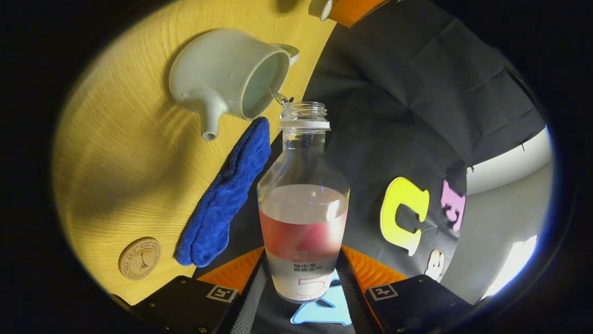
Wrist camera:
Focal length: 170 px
Euclidean distance the surface at (362,87) to the surface at (395,222) = 59.0 centimetres.
measured depth of the surface at (305,114) = 9.2 centimetres.
the surface at (191,160) range from camera = 19.2 centimetres.
the surface at (322,121) z distance from camera = 9.4 centimetres.
the surface at (180,200) distance from lens = 19.3 centimetres.
the surface at (284,185) observed depth = 9.0 centimetres.
